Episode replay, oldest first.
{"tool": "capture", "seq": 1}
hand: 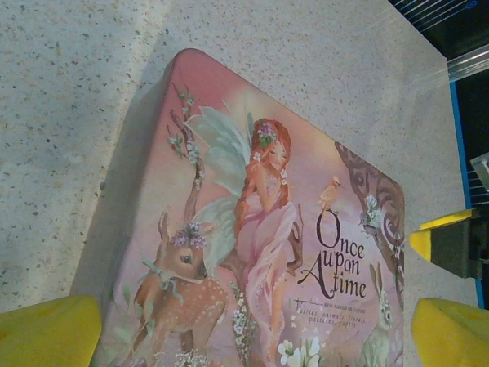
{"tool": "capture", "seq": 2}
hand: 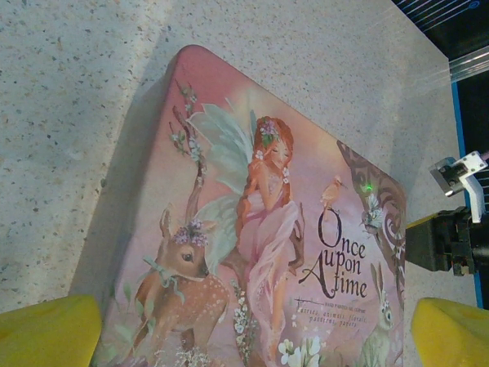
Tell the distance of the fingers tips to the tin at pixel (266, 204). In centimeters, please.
9.6 centimeters
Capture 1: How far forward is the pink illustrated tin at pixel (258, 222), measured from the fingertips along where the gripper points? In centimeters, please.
8.7 centimeters
